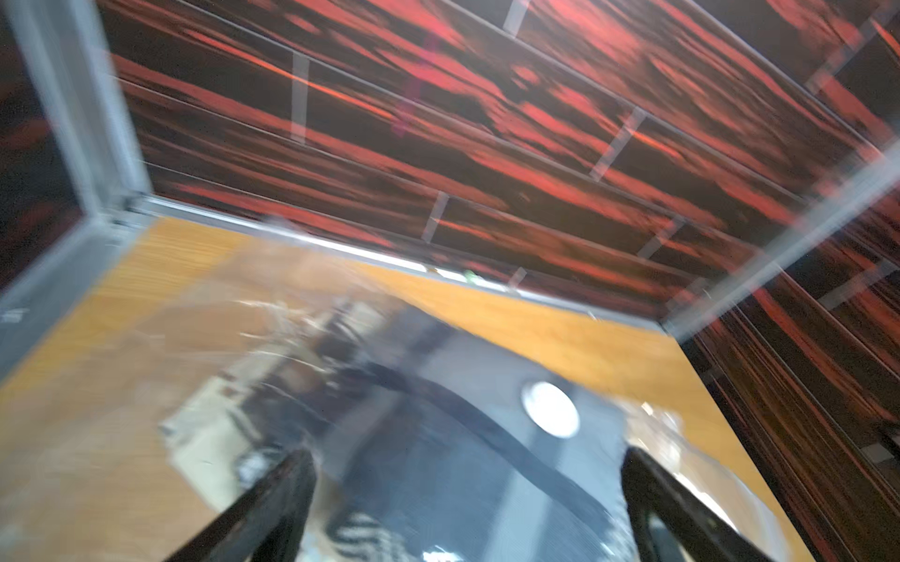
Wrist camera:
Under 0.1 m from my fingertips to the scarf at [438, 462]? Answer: no
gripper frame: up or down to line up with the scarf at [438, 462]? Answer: down
